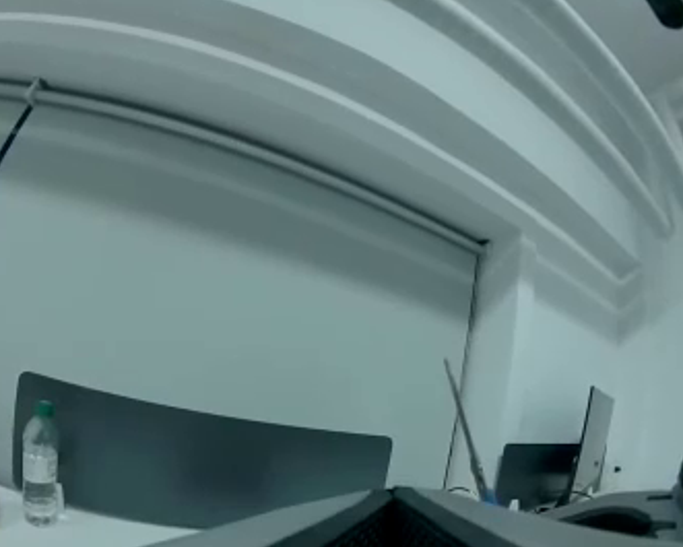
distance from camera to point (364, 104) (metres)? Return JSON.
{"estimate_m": 1.021}
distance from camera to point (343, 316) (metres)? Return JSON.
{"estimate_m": 1.009}
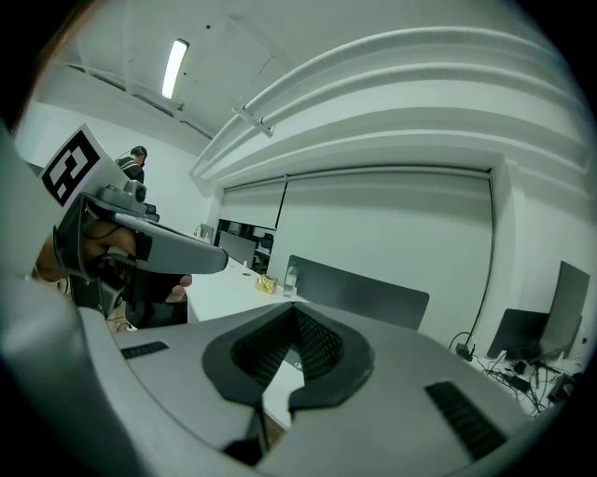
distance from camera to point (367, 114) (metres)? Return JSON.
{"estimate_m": 0.730}
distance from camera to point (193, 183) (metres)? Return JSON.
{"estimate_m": 2.719}
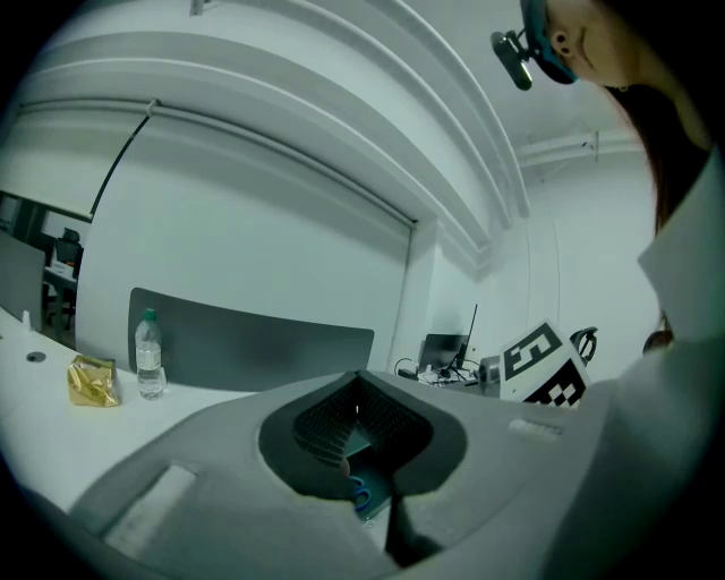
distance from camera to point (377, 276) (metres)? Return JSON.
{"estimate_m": 1.065}
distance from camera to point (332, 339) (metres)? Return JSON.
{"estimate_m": 0.588}
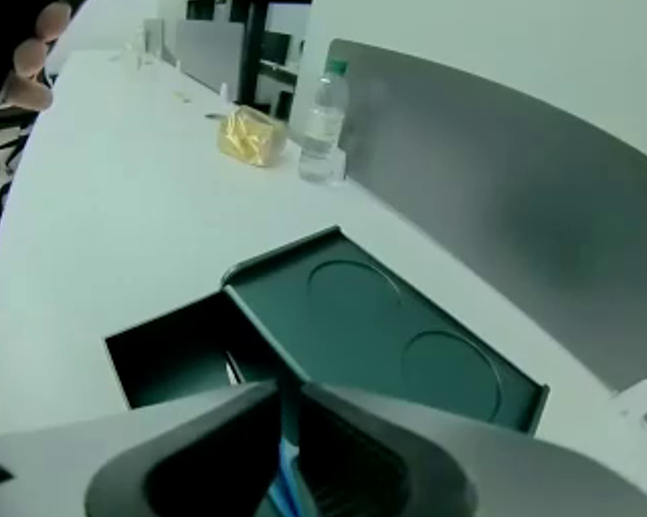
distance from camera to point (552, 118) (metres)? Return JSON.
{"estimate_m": 0.289}
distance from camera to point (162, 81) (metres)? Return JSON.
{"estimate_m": 1.056}
